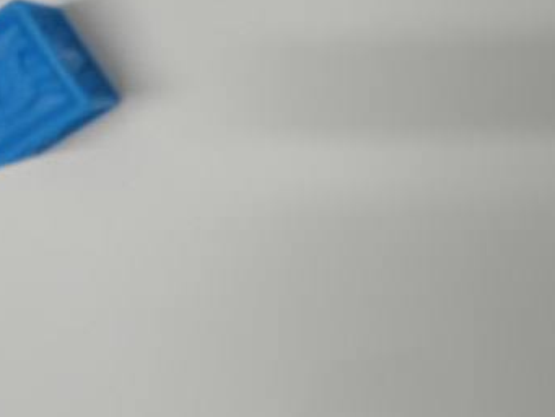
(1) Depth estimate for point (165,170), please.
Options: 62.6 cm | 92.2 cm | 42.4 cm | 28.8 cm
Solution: 42.4 cm
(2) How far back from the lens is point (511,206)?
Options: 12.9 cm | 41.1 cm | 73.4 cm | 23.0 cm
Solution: 41.1 cm
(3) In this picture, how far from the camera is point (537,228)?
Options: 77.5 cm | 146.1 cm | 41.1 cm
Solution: 41.1 cm
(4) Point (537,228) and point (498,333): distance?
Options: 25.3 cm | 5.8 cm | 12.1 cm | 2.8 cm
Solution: 5.8 cm
